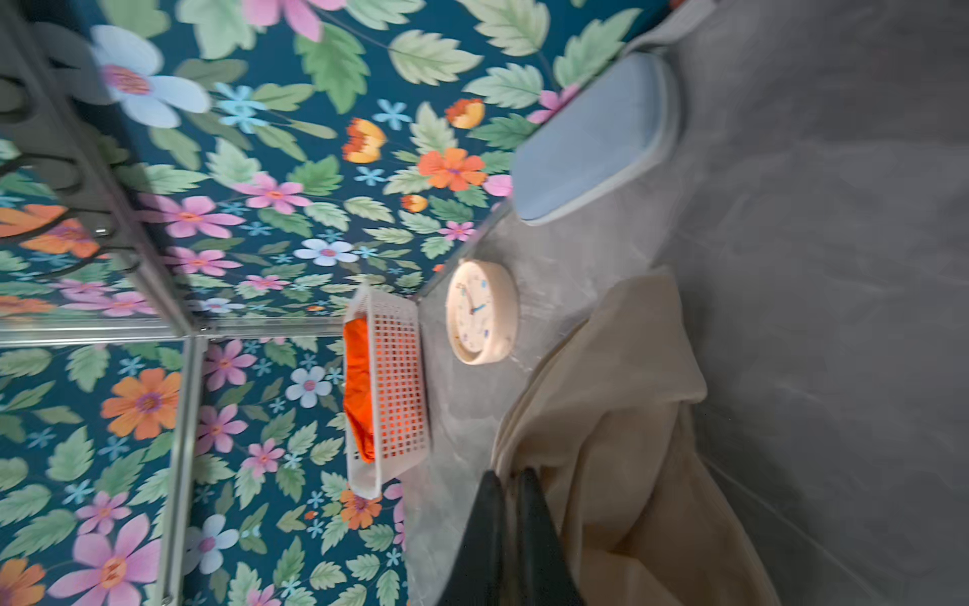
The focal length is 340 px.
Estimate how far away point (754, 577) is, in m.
0.19
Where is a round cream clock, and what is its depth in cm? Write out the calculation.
Location: (482, 297)
Edges: (482, 261), (482, 363)
Apparent size = 363 - 261 = 102 px
Actual size ≈ 11.5 cm
Distance = focal length · actual size / apparent size = 340 · 11.5 / 102 = 38.3 cm
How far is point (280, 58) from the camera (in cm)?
25.7
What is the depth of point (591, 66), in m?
0.30
